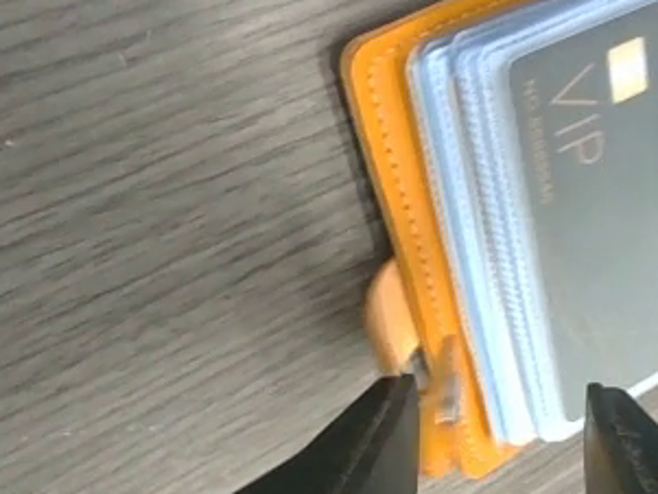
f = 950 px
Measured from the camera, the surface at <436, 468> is 203 millimeters away.
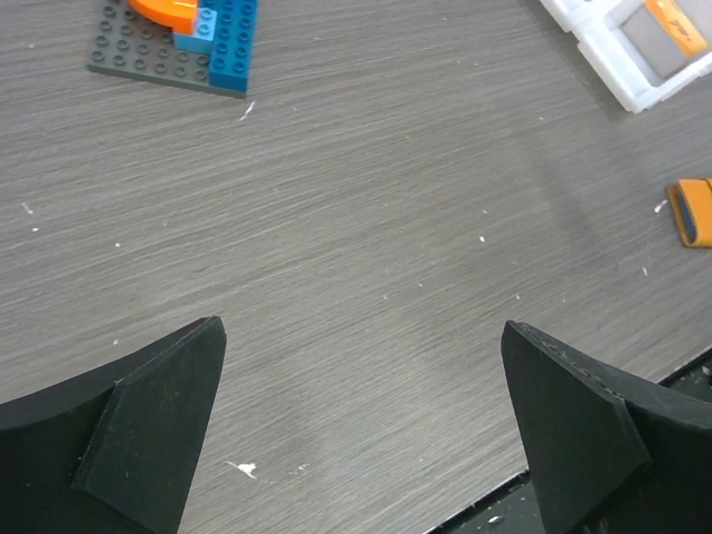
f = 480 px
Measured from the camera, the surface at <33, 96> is 380 millimeters away.
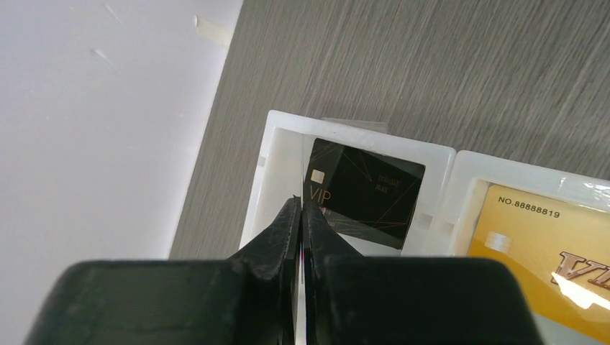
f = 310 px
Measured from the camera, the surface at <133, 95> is 327 millimeters away.
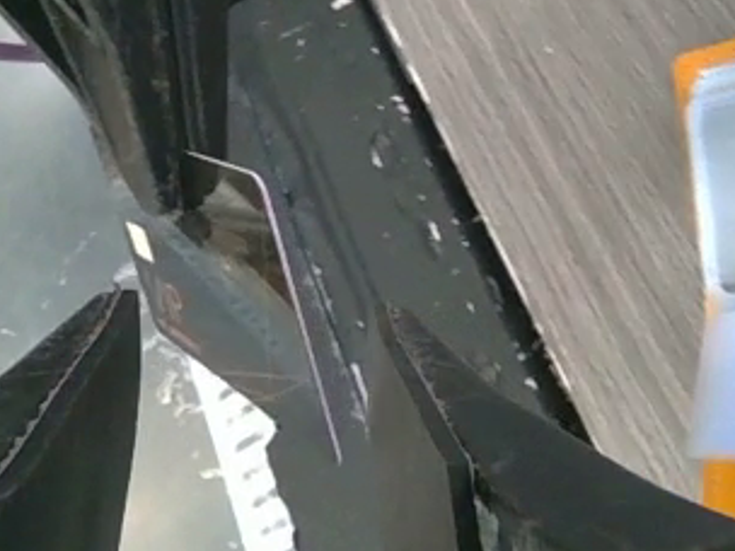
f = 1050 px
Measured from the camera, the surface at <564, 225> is 342 millimeters away.
